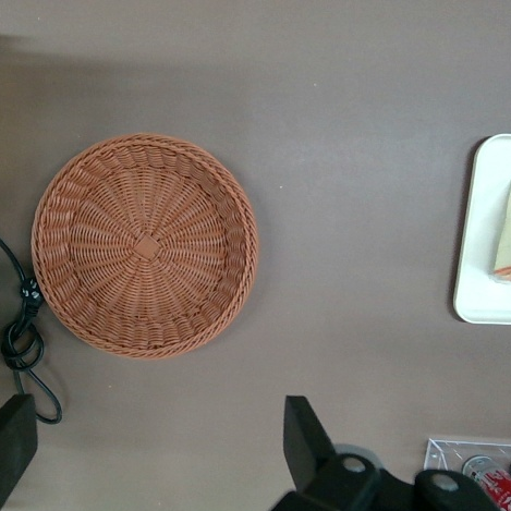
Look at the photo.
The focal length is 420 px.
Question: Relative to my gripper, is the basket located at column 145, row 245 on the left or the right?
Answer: Left

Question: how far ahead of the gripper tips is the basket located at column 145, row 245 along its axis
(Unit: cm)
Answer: 42.8 cm

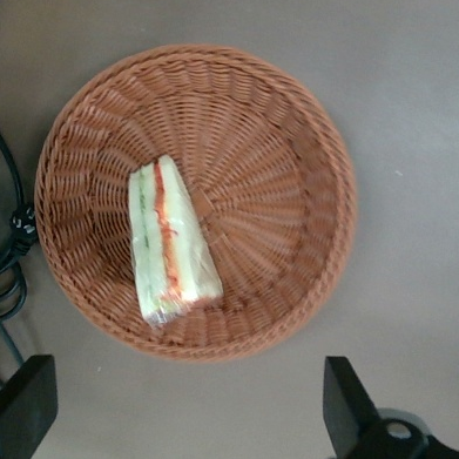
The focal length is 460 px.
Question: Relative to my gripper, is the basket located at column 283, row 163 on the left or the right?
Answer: Right

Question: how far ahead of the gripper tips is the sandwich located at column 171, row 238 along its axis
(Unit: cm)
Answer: 21.9 cm

